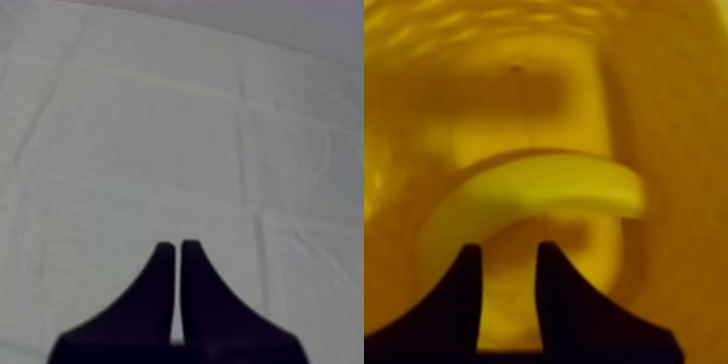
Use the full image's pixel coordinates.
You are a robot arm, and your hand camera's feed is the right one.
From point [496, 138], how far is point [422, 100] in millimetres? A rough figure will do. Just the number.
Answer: 49
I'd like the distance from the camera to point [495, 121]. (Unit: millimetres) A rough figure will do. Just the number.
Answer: 217
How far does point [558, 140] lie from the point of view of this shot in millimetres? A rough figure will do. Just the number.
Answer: 219
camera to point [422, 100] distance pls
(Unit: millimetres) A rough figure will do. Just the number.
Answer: 203
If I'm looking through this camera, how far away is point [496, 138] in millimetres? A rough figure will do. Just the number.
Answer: 219
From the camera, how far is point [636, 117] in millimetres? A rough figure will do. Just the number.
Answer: 224
